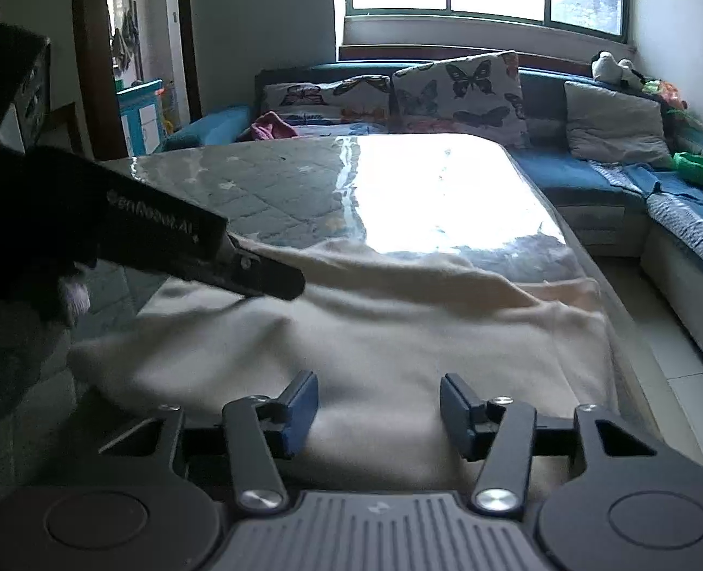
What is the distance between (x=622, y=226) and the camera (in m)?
1.318

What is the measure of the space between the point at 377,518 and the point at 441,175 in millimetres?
439

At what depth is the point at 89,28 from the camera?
67.69 inches

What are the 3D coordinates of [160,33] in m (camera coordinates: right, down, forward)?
(-2.145, -2.740, 3.395)

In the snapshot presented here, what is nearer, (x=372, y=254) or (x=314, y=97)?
(x=372, y=254)

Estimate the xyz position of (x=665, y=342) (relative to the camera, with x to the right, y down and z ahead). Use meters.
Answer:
(1.077, 0.200, 1.062)

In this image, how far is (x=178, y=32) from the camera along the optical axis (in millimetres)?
3546

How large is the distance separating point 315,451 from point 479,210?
0.295 metres

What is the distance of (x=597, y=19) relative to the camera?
6.695 feet

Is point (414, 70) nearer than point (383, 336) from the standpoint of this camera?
No

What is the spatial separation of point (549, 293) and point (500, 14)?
2865 mm

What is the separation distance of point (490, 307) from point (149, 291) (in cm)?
23.8

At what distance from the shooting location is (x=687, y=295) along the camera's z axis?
1050 millimetres

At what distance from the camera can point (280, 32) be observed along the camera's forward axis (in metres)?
1.770

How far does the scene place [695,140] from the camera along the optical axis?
142.7cm

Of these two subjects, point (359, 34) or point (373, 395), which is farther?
point (359, 34)

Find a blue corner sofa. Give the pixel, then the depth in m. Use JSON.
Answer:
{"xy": [702, 236], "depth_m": 0.949}

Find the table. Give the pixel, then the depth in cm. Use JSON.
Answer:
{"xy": [280, 190], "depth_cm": 43.1}

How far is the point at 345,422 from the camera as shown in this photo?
0.480 ft
